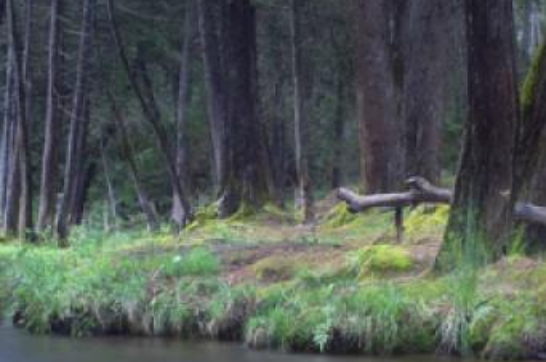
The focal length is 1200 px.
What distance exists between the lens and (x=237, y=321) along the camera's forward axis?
11.3m

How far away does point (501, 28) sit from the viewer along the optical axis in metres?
10.3

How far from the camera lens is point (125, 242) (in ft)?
62.7

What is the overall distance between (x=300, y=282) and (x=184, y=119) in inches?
856

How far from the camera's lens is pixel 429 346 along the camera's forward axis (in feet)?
31.6

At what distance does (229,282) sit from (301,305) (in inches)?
69.3

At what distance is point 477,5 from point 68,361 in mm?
4643

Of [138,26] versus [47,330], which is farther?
[138,26]

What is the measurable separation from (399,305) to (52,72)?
17.8 meters

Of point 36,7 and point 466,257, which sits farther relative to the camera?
point 36,7

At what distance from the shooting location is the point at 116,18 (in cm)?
2795

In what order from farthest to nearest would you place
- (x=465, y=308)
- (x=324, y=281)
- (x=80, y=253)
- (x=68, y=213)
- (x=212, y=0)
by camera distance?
(x=68, y=213) > (x=212, y=0) > (x=80, y=253) > (x=324, y=281) > (x=465, y=308)

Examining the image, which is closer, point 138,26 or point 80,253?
point 80,253

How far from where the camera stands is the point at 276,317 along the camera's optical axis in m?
10.6

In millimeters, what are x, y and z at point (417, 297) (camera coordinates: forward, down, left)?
(9954, 967, -1200)

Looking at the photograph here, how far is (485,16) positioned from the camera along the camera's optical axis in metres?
10.4

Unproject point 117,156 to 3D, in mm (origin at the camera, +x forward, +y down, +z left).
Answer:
(43401, -879, 5537)

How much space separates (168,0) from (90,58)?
5447mm

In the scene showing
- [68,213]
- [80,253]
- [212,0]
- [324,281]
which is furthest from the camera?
[68,213]

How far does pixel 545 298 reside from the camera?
9468 millimetres

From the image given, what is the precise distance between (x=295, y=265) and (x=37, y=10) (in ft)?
65.0

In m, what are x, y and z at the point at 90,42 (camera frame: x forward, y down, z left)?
(26.59, -3.02, 3.97)

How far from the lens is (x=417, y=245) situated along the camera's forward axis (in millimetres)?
12761
